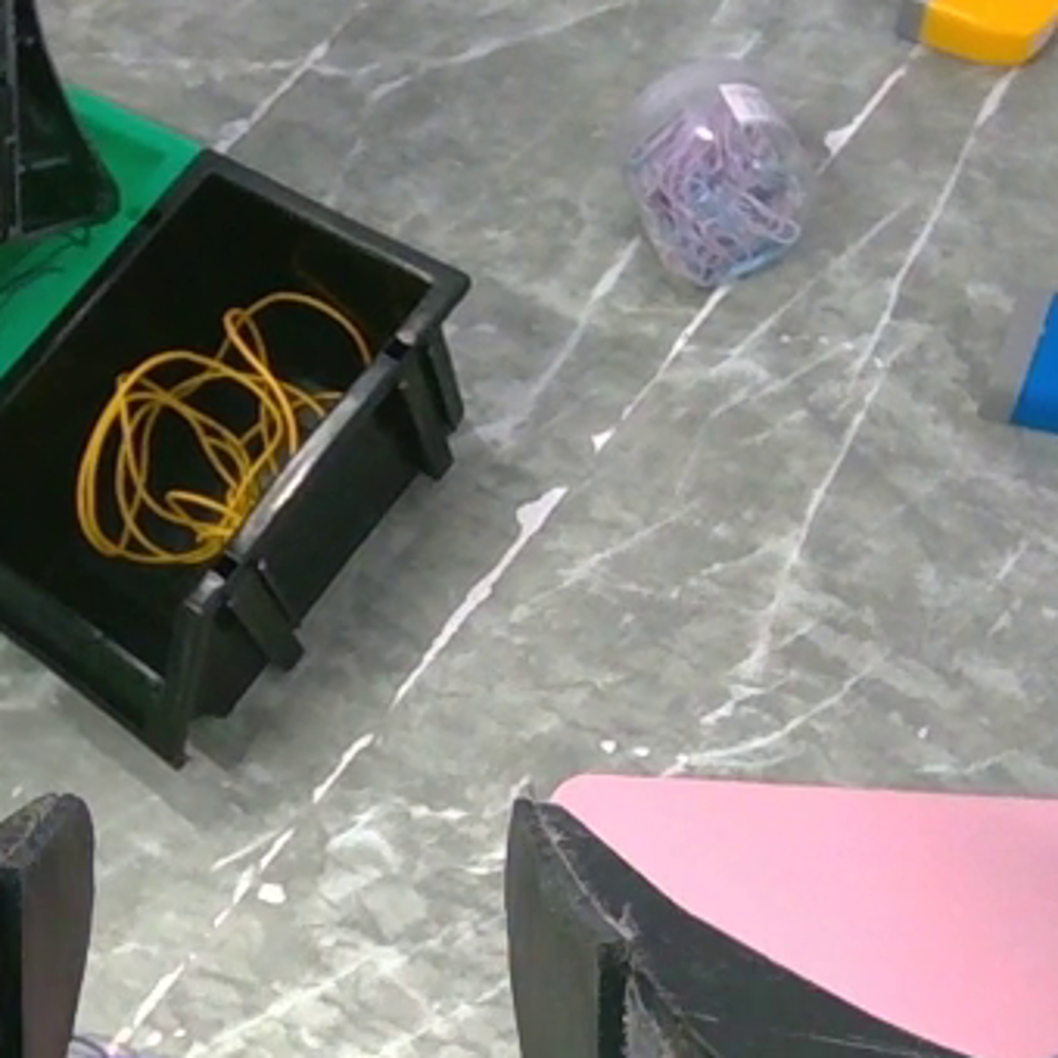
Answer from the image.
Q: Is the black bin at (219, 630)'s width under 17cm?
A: yes
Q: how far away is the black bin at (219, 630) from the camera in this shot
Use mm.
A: 431mm
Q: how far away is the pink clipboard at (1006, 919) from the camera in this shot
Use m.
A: 0.395m
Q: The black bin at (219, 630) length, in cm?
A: 18.3cm
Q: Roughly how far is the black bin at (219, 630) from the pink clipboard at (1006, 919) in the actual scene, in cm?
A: 25.3cm
